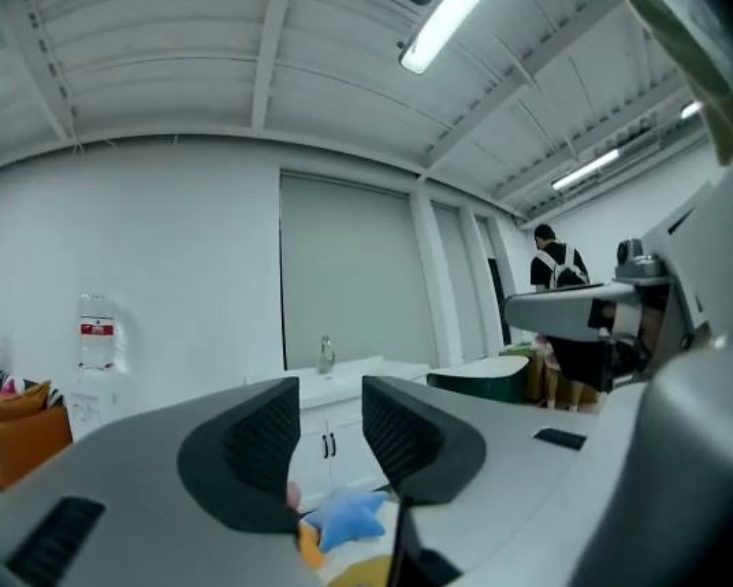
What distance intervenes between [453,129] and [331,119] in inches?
50.26

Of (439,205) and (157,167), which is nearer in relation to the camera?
(157,167)

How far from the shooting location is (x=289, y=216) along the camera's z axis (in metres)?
1.59

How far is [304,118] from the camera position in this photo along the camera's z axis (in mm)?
1386

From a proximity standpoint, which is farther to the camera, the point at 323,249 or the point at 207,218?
the point at 323,249

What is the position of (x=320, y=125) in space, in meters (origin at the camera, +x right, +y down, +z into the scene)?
(-0.373, -1.533, 1.498)

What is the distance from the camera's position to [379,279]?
1.94 meters

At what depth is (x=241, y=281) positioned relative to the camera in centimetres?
122.3

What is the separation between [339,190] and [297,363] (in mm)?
1649

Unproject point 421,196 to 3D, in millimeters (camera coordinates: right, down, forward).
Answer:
(697, -1163, 2343)

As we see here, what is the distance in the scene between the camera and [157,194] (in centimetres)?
94.8

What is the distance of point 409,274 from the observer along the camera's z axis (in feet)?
7.12

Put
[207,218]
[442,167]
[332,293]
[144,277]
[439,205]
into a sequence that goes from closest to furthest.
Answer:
[144,277], [207,218], [332,293], [442,167], [439,205]

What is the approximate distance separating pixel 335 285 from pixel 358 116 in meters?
1.55

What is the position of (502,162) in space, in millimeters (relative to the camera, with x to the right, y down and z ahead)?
(1918, -1722, 2297)

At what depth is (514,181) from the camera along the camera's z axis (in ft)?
8.82

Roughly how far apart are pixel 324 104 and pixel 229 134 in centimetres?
85.2

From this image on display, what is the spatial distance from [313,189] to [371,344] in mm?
1519

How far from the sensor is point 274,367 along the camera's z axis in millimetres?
1242

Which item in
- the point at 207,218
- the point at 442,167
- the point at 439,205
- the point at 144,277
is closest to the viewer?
the point at 144,277

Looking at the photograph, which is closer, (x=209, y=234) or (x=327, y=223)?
(x=209, y=234)

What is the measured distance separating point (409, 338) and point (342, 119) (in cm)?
215.0

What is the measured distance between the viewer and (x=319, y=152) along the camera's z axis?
170.7 centimetres
